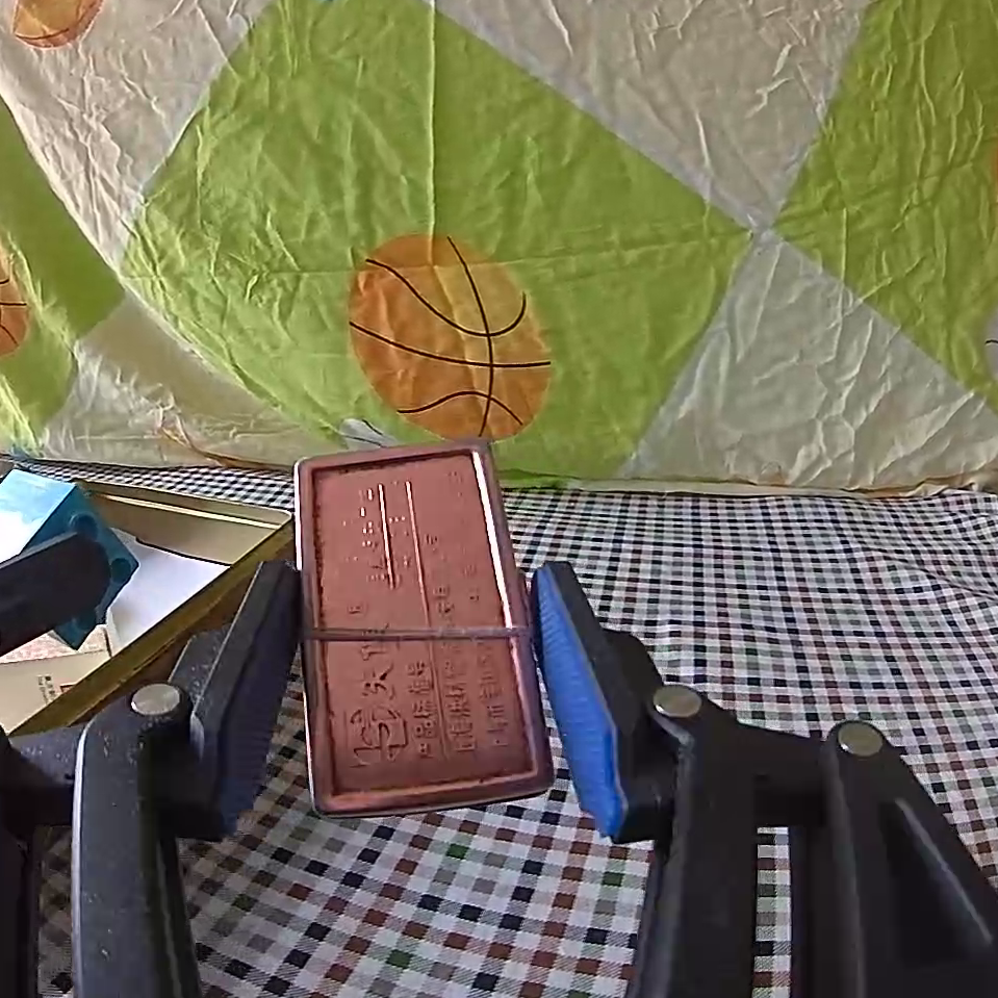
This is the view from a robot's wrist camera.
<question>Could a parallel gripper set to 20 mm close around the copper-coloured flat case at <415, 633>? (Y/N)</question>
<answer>N.</answer>
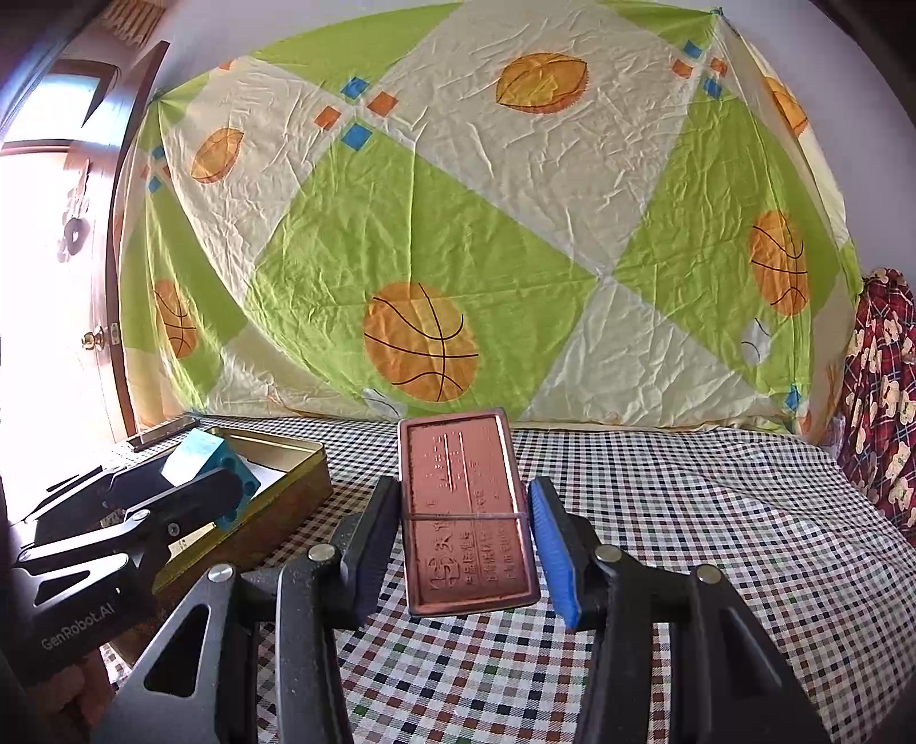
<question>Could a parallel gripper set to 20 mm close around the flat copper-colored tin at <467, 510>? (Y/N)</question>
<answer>N.</answer>
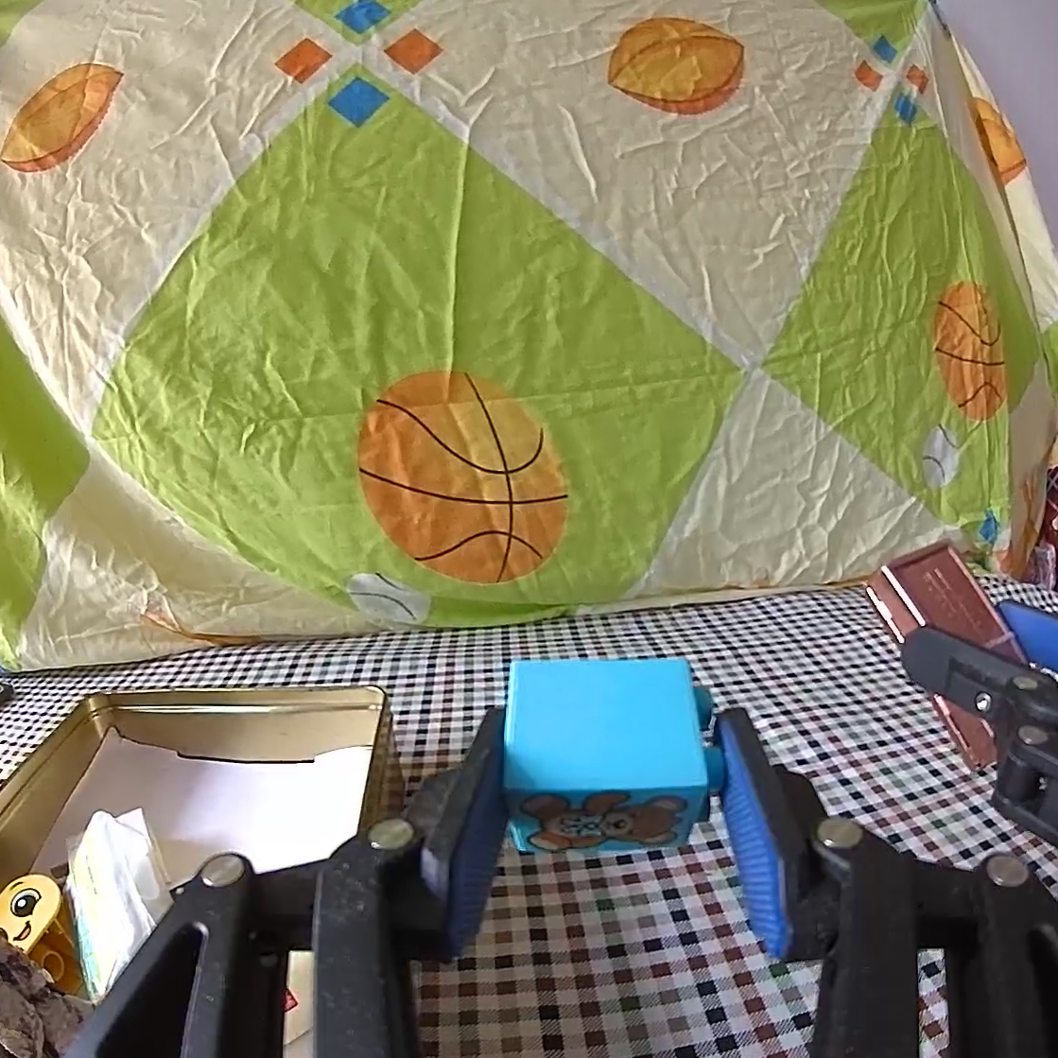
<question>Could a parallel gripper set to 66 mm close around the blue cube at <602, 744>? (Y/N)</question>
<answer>Y.</answer>
